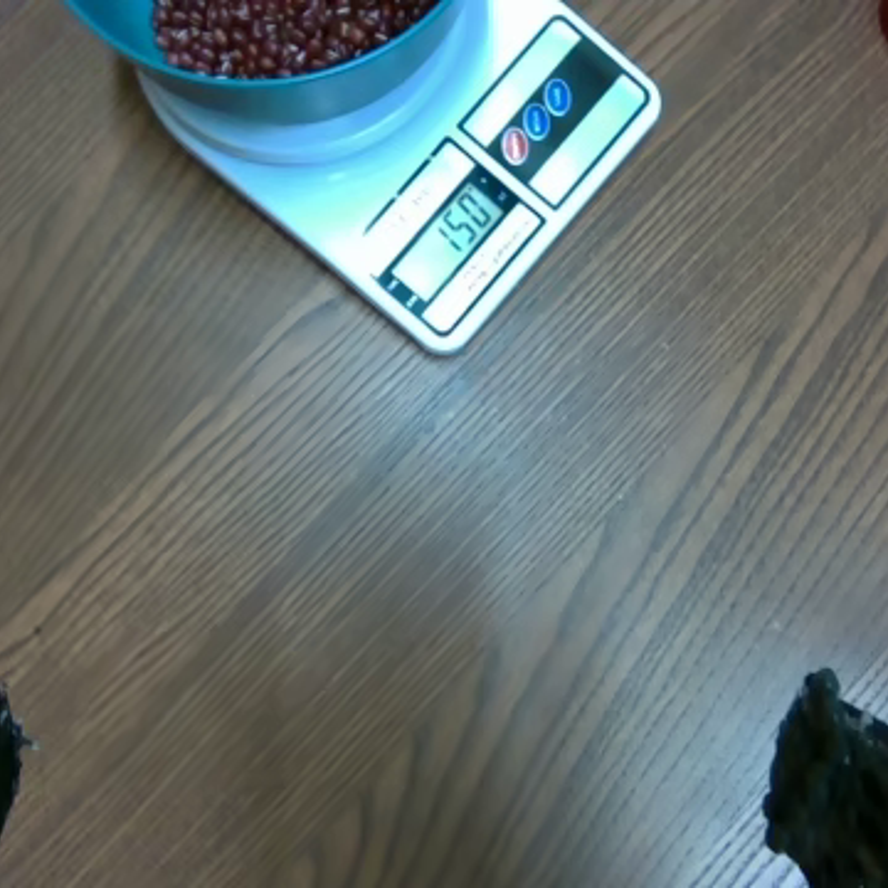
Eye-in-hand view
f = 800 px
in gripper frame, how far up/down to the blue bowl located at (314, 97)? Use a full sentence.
In gripper coordinates, the vertical correction needed to align with the blue bowl located at (314, 97) is 5.9 centimeters up.

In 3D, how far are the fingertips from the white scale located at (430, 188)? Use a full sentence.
Measured from the fingertips, the white scale is 28.3 centimeters away.

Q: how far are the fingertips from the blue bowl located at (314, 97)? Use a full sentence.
The distance from the fingertips to the blue bowl is 24.9 centimeters.

